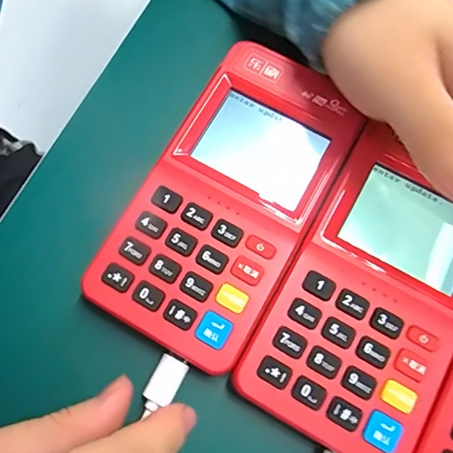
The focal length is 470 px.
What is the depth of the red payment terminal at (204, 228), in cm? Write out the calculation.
Opposite edges: (311, 70), (143, 335)
True size ≈ 13.5 cm
Size in pixels = √((311 - 143)² + (335 - 70)²) = 314 px
Depth = focal length · true size / size in pixels = 470 · 13.5 / 314 = 20.2 cm
